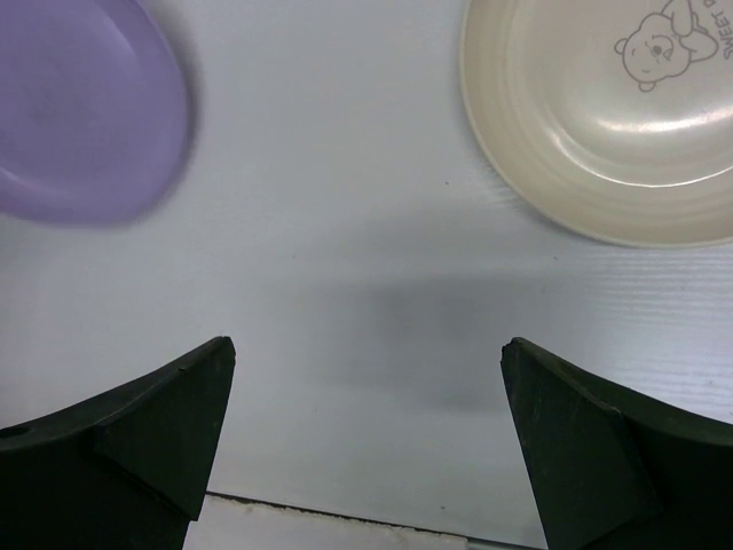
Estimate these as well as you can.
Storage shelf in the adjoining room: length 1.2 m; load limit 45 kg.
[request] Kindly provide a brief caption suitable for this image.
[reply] Two plates on a white surface before a dark gripper.
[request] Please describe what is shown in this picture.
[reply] The picture shows a purple plate at the upper left and a cream plate bearing a cartoon bear design at the upper right, both on a white surface, with two dark gripper fingers extending into view from the lower corners.
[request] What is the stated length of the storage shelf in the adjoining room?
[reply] 1.2 m
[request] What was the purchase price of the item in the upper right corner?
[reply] The photo cannot show that.
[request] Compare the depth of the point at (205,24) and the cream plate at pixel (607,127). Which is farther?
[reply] The point at (205,24)
